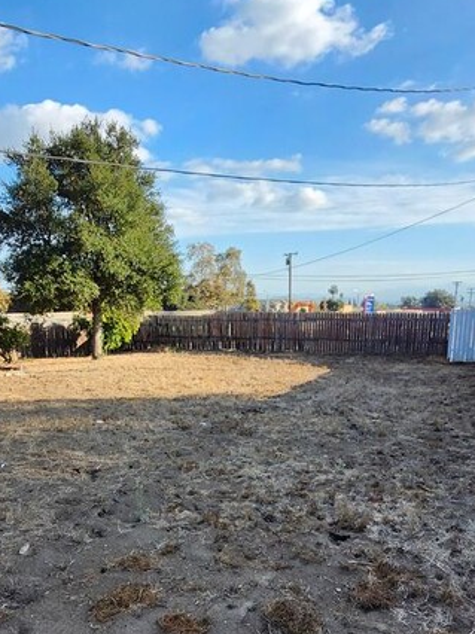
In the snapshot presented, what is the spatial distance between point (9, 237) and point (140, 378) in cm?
533

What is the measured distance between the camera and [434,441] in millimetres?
5550

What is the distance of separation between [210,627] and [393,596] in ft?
3.22

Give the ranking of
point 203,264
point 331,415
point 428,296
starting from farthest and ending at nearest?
point 428,296, point 203,264, point 331,415

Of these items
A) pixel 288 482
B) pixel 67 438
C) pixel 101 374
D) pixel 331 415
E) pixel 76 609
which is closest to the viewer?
pixel 76 609

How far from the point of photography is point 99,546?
2.89 m

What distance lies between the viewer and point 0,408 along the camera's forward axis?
23.9 feet

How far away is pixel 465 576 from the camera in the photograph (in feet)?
8.55

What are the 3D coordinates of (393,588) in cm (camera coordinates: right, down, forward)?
(83, 145, 247)

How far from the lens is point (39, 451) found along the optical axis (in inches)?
196

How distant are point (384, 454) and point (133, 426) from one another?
3084 millimetres

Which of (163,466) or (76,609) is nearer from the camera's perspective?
(76,609)

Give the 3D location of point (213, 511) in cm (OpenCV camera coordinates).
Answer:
(-18, 145, 347)

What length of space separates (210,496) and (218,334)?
50.5 ft

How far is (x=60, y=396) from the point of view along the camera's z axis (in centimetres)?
839

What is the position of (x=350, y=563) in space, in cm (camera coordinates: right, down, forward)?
(66, 145, 274)

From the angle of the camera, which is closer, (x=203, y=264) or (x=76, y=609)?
(x=76, y=609)

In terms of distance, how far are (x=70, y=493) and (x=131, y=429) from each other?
2235mm

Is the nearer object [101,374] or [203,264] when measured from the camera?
[101,374]

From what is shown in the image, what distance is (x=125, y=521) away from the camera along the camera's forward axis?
3271 mm

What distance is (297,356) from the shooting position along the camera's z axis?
1680 cm

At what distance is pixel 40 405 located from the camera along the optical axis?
7.51 metres

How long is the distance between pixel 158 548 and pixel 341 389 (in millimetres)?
7267
